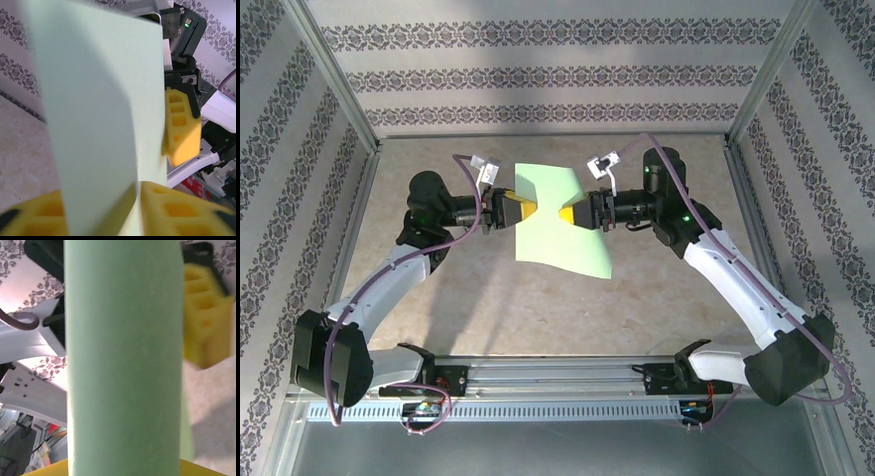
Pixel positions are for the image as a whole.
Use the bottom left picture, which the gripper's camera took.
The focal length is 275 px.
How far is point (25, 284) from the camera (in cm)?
66.0
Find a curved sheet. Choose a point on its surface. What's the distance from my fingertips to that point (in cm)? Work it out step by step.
Where the fingertips would meet: at (123, 464), depth ≈ 9.3 cm
Curved sheet: at (122, 330), depth ≈ 4.9 cm
Forward = object depth - fingertip depth = 4.9 - 9.3 = -4.4 cm
Right of the fingertips ≈ -0.1 cm
Down from the fingertips ≈ -4.1 cm
Total distance = √(forward² + right² + down²) = √((-4.4)² + (-0.1)² + (-4.1)²) = 6.0 cm
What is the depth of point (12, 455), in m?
1.234
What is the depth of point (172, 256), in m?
0.053
